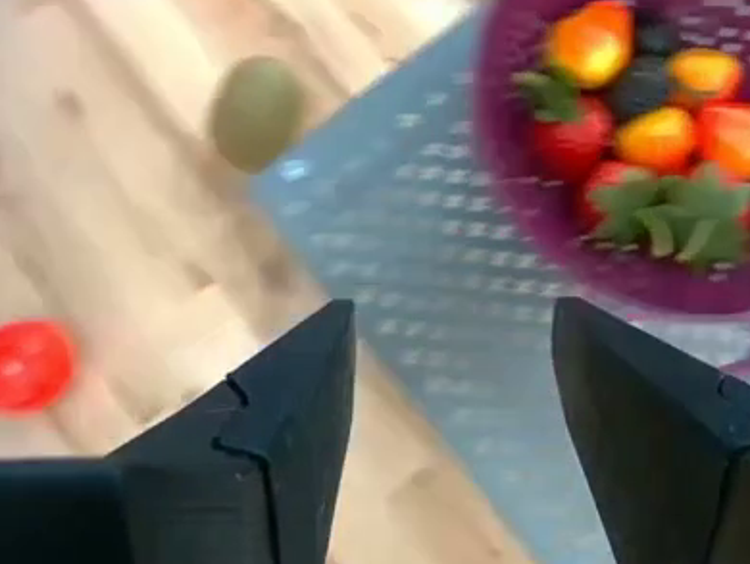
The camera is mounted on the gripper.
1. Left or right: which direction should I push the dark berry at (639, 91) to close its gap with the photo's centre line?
left
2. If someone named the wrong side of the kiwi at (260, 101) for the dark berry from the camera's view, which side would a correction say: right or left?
right
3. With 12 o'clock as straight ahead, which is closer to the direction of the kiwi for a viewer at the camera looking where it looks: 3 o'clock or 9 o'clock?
9 o'clock
